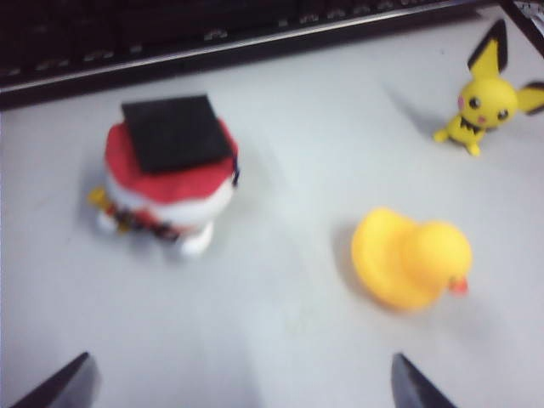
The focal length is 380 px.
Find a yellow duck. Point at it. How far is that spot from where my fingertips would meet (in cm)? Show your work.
Where the fingertips would meet: at (241, 359), depth: about 9.5 cm
Yellow duck: at (406, 261), depth: about 16.5 cm
Forward = object depth - fingertip depth = 16.5 - 9.5 = 7.0 cm
Right of the fingertips: about 6.4 cm
Down from the fingertips: about -1.4 cm
Straight-line distance = sqrt(forward^2 + right^2 + down^2) = sqrt(7.0^2 + 6.4^2 + (-1.4)^2) = 9.6 cm
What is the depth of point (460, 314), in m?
0.185
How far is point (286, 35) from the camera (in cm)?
26.0
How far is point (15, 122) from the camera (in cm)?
19.8
